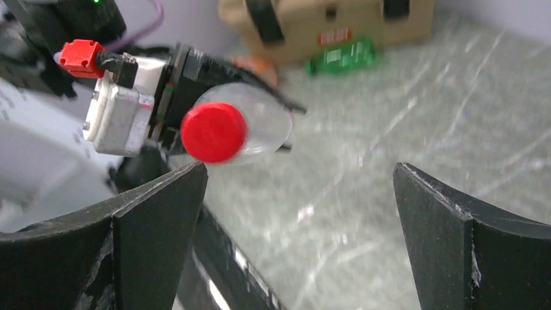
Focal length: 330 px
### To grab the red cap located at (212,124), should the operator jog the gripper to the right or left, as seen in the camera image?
Left

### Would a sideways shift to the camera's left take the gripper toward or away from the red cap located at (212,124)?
Toward

